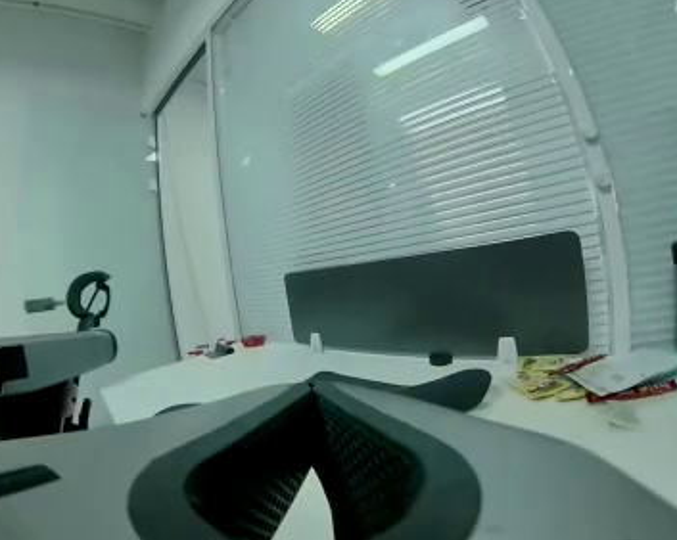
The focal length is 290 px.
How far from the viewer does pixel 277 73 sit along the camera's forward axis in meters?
0.93

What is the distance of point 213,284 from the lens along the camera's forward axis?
5.681 feet

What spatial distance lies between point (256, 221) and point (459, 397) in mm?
909

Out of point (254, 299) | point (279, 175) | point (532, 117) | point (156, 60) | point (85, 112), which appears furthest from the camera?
point (156, 60)

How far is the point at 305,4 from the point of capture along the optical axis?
0.81 meters

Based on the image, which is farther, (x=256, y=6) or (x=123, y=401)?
(x=256, y=6)

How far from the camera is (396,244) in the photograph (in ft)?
2.40

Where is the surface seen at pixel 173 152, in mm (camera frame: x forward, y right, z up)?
(1764, -1185, 832)

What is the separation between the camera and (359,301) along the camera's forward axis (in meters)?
0.78

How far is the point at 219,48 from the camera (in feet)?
3.84

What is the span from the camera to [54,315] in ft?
3.87

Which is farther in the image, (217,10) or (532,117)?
(217,10)

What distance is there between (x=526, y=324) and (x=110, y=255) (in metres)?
2.04

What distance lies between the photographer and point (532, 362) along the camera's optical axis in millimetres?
515

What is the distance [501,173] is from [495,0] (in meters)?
0.43

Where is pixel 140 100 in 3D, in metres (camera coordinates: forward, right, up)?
(1.668, -1.501, 1.267)

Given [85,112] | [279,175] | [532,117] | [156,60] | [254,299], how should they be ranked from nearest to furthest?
[532,117] < [279,175] < [254,299] < [85,112] < [156,60]

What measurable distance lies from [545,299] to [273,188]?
884mm

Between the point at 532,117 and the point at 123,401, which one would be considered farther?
the point at 123,401

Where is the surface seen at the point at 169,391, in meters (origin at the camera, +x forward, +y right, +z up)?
(0.655, -0.428, -0.325)

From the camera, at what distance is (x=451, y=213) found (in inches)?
25.05

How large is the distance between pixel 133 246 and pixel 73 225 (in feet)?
1.31

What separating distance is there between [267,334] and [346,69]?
970 mm
